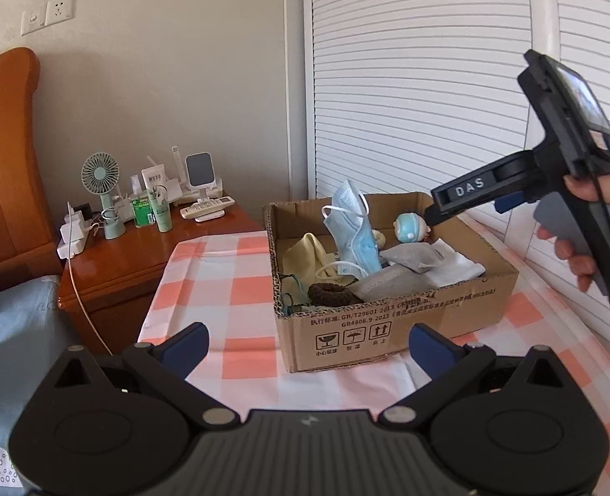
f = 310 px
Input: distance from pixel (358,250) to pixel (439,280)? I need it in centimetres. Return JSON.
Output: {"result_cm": 11.3}
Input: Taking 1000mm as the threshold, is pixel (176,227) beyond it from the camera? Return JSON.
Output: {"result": false}
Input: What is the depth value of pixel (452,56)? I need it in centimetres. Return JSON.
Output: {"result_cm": 47.5}
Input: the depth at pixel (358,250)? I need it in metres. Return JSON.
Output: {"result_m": 0.400}
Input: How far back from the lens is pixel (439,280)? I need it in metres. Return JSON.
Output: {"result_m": 0.340}
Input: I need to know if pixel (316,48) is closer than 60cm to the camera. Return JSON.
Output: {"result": false}
